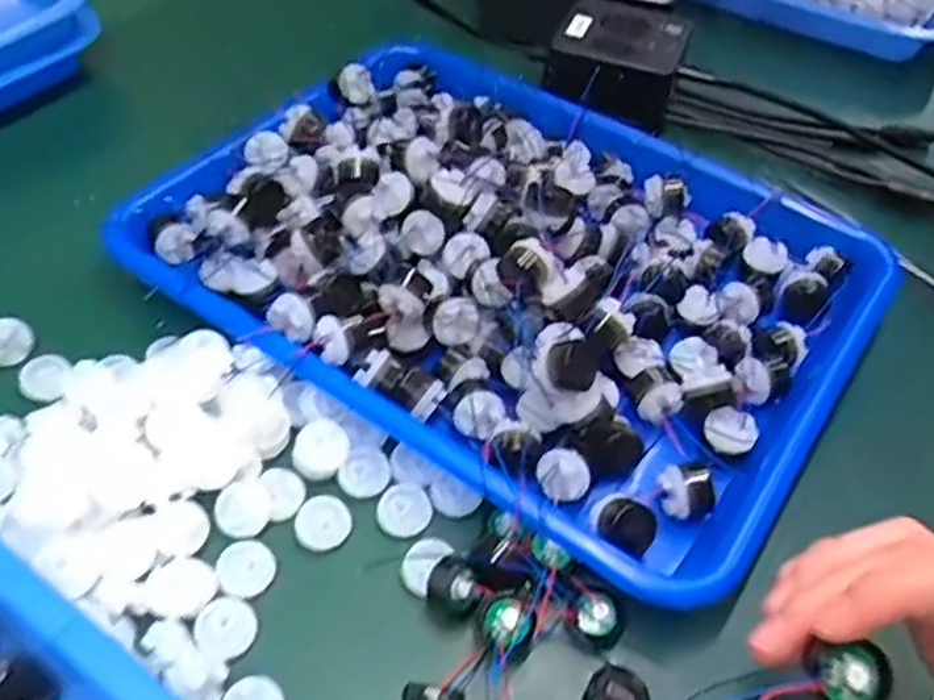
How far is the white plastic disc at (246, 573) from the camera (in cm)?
31.8
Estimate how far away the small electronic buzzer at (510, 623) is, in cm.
30.5
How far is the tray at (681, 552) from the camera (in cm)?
41.1
